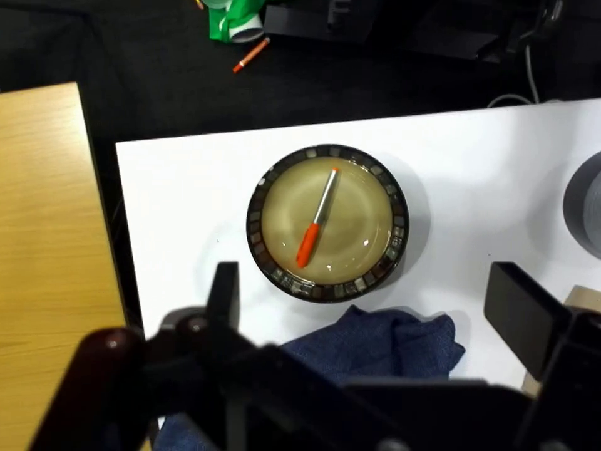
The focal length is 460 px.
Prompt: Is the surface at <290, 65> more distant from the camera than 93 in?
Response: nope

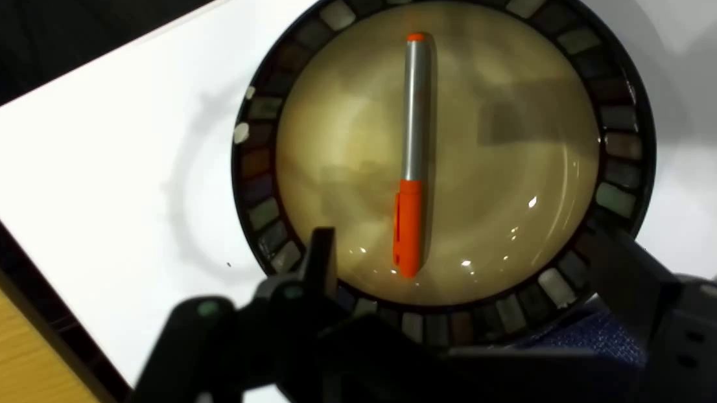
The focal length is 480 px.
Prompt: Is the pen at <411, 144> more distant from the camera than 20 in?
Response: nope

